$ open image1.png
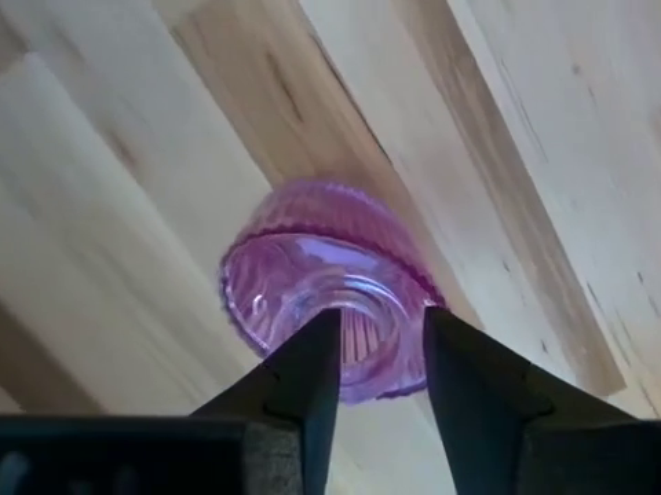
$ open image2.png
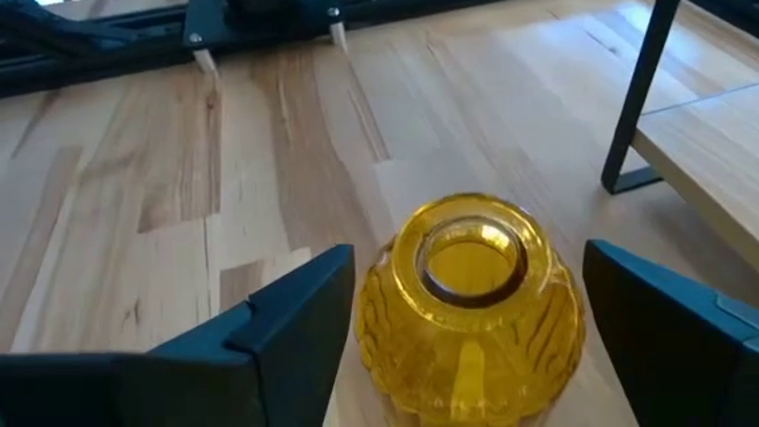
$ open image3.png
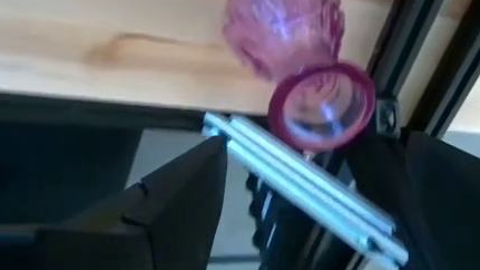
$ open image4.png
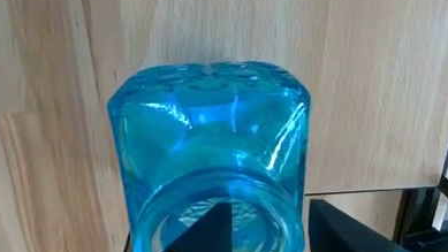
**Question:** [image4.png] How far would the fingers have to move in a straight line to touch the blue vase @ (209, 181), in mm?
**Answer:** 24 mm

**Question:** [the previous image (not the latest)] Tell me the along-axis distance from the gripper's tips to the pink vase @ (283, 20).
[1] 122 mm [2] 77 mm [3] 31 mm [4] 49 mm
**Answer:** 4

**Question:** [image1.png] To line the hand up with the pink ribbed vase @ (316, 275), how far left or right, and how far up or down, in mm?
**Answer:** 19 mm left and 7 mm up

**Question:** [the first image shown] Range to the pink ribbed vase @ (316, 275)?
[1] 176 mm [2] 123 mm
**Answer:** 2

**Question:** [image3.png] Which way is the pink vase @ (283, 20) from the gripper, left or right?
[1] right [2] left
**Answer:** 2

